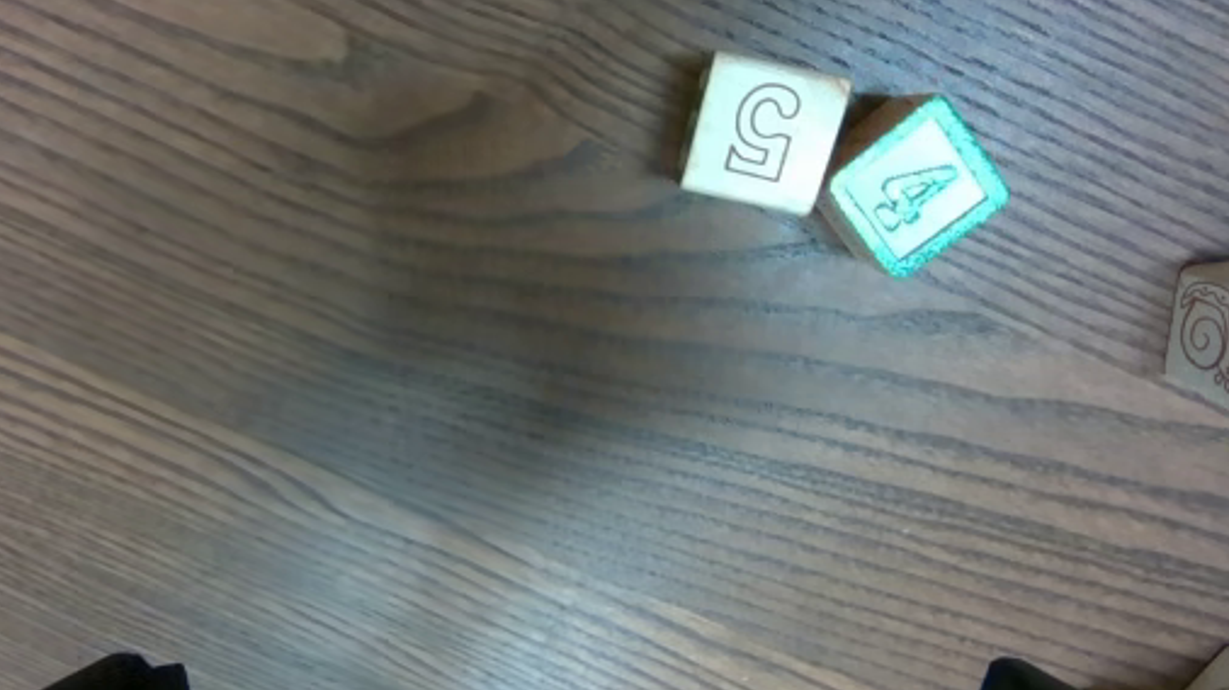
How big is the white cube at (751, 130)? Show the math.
Real size ~ 3.1 cm
Edge pixels: (696, 119), (831, 148)
Size in pixels = sqrt((831 - 696)**2 + (148 - 119)**2) = 138 px
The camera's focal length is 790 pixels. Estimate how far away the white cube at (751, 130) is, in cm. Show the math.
Depth = focal length * real size / size in pixels = 790 * 3.1 / 138 = 17.7 cm
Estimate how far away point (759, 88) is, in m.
0.17
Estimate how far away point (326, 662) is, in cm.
27.6
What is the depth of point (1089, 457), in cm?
22.3
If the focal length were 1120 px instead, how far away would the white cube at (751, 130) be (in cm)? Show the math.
Depth = focal length * real size / size in pixels = 1120 * 3.1 / 138 = 25.2 cm
